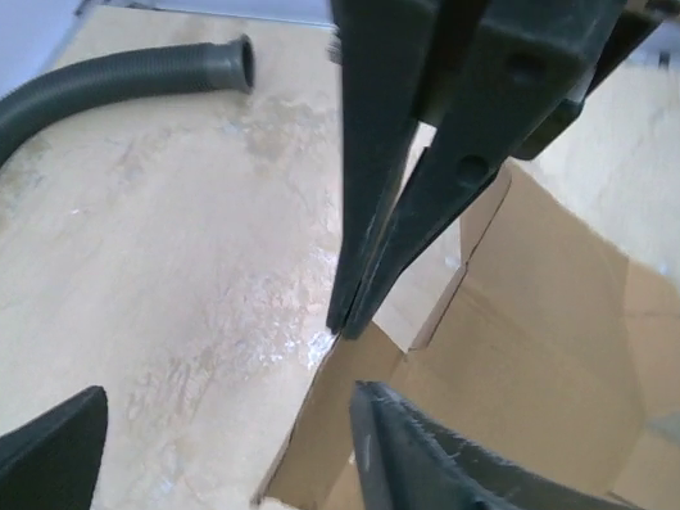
how far in front of the tool tip is the box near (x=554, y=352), along the approach
A: 232 millimetres
B: 503 millimetres
C: 107 millimetres
C
Do I correct left or right to get aligned with the box?
A: left
B: right
B
